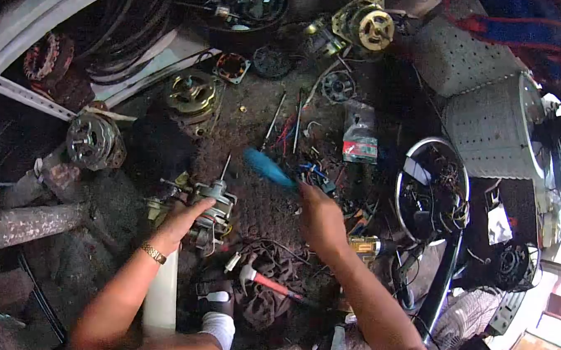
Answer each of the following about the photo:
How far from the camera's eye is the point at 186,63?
0.557 m

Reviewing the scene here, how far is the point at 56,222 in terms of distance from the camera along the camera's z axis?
0.338m

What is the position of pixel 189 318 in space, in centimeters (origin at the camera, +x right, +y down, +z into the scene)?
(-20.7, 33.8, 50.4)

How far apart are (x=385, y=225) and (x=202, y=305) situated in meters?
0.528

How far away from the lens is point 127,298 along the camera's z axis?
29.9 centimetres

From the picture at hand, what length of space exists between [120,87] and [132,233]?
36.3 cm

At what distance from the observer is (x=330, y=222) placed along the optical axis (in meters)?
0.403

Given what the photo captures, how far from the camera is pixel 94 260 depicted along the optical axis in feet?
1.691

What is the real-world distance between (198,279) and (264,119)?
0.420m

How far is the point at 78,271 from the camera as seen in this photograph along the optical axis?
49.4cm

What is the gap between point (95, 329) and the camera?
240 mm

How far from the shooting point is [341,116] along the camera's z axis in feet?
2.178

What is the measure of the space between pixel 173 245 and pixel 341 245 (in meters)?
0.274

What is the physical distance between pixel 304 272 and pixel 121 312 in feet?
1.480

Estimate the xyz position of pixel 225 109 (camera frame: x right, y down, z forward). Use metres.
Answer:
(-0.133, -0.165, 0.614)

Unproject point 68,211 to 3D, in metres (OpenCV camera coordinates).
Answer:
(-0.430, 0.067, 0.387)

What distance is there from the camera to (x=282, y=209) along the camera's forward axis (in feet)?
2.020

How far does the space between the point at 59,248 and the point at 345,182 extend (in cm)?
79.3
